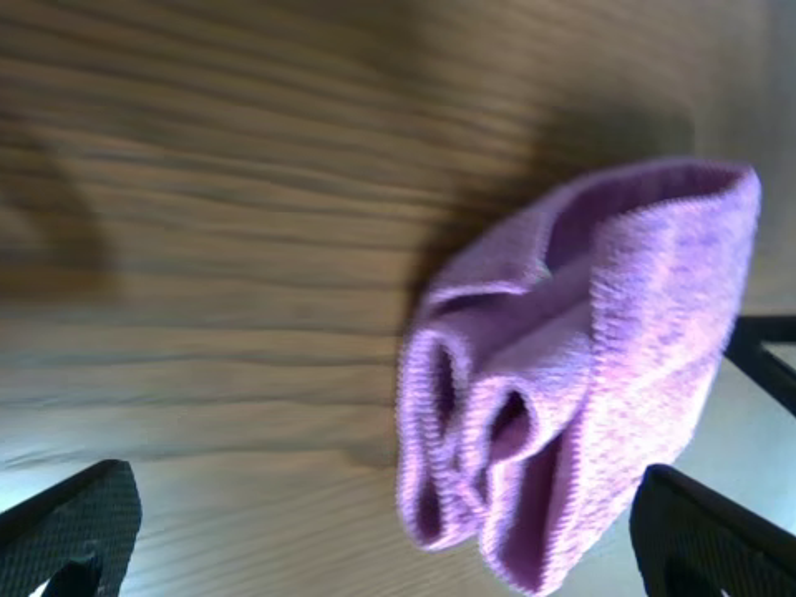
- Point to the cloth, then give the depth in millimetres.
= (626, 332), 150 millimeters
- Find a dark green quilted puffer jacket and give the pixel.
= Dark green quilted puffer jacket not found.
